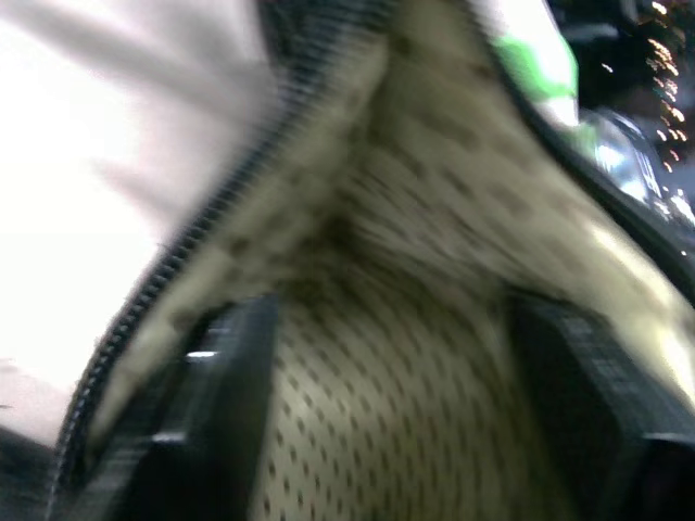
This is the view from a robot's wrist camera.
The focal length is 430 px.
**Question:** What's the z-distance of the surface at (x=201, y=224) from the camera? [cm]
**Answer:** Roughly 6.7 centimeters.

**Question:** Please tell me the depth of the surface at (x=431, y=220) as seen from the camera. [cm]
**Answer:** Estimated at 9.8 centimeters.

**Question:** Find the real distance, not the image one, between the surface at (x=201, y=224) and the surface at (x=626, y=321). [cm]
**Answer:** Best guess: 7.3 centimeters.

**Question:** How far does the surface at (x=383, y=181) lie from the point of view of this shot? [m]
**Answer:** Depth: 0.100 meters.

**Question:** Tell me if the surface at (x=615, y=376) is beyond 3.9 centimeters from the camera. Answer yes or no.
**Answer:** Yes.

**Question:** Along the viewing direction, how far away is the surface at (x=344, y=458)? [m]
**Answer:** I'd estimate 0.131 meters.

